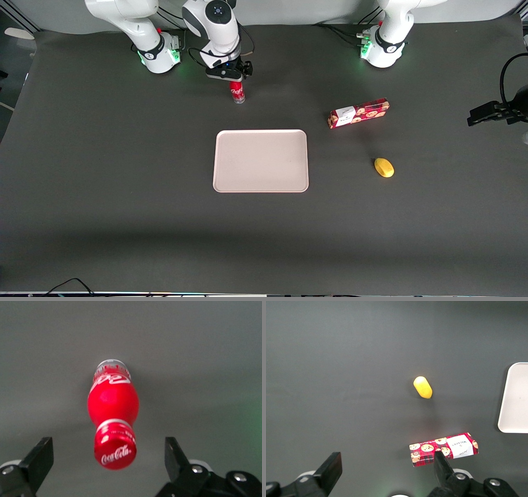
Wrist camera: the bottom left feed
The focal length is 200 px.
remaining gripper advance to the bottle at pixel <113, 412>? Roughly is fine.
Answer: approx. 1 inch
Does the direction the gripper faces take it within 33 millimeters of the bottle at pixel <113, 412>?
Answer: yes
